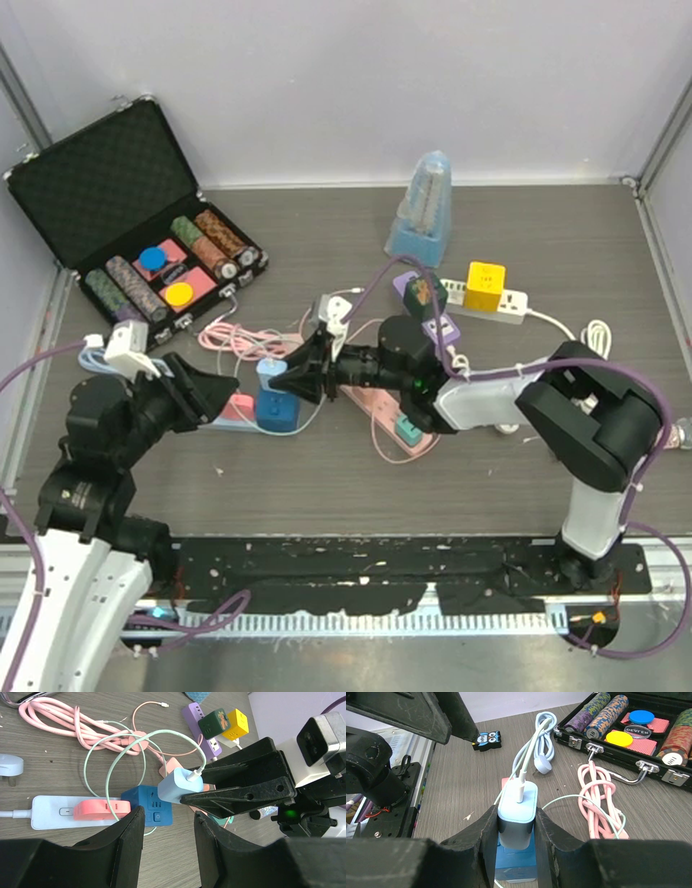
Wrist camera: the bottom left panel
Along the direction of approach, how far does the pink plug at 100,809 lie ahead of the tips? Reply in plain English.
Along the tool axis, the pink plug at 100,809 sits beyond the tool tip by 3.6 centimeters.
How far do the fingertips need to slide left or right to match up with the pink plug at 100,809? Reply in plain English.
The left/right gap between the gripper fingers and the pink plug at 100,809 measures 8.3 centimeters left.
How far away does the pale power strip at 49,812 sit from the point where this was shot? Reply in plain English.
The z-distance from the camera to the pale power strip at 49,812 is 22.4 centimeters.
